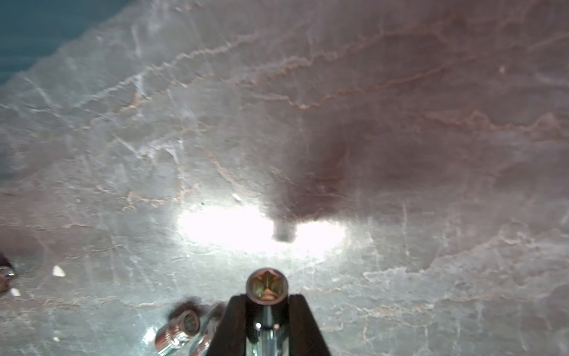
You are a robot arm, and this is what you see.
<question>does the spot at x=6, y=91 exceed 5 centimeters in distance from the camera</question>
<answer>Yes</answer>
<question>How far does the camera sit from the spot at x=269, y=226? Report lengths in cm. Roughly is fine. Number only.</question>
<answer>13</answer>
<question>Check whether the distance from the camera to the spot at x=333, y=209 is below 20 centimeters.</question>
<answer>Yes</answer>
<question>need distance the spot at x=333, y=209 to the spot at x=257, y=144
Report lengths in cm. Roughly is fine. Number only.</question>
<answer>5</answer>
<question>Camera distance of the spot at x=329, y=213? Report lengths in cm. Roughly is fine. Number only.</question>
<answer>12</answer>
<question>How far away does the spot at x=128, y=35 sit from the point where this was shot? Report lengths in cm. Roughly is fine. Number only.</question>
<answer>10</answer>
